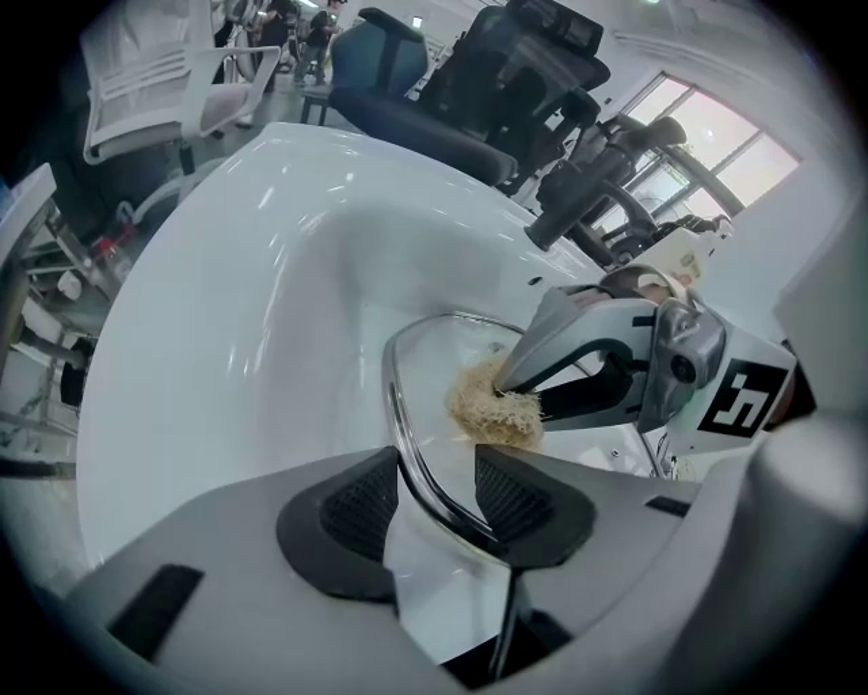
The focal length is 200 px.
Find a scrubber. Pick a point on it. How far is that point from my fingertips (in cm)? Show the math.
Where the fingertips would meet: at (448, 440), depth ≈ 11.0 cm
Scrubber: at (491, 406), depth ≈ 12.4 cm
Forward = object depth - fingertip depth = 12.4 - 11.0 = 1.4 cm
Right of the fingertips ≈ 2.8 cm
Down from the fingertips ≈ -1.5 cm
Straight-line distance = sqrt(forward^2 + right^2 + down^2) = sqrt(1.4^2 + 2.8^2 + (-1.5)^2) = 3.5 cm
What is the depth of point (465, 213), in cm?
19.2
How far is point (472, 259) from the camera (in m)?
0.21
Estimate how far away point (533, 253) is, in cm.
22.7
